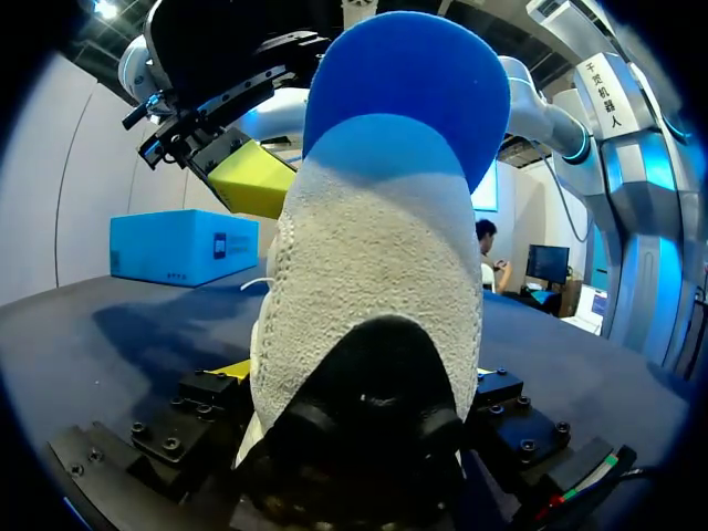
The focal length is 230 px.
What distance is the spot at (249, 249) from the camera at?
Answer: Around 62.7 centimeters.
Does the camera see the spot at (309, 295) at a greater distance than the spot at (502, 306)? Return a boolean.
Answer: False
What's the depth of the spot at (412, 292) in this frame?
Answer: Around 6.5 centimeters.
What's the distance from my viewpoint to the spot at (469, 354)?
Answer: Around 6.4 centimeters.
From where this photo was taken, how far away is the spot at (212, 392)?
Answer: Around 6.3 centimeters.
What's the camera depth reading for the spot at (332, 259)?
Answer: Around 6.7 centimeters.
